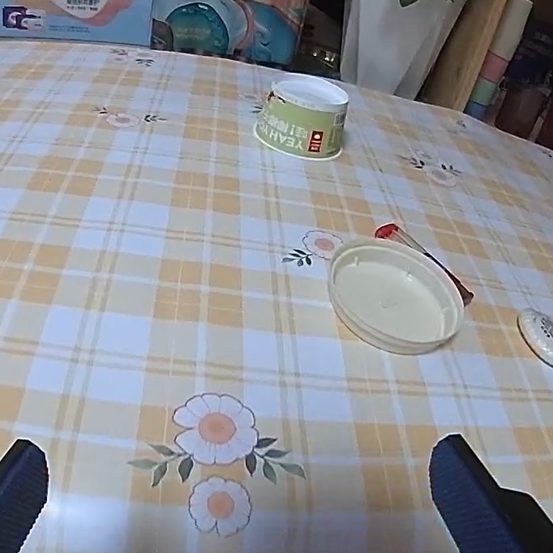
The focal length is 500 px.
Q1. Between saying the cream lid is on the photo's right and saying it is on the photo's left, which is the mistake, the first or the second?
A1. the second

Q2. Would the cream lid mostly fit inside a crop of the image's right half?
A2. yes

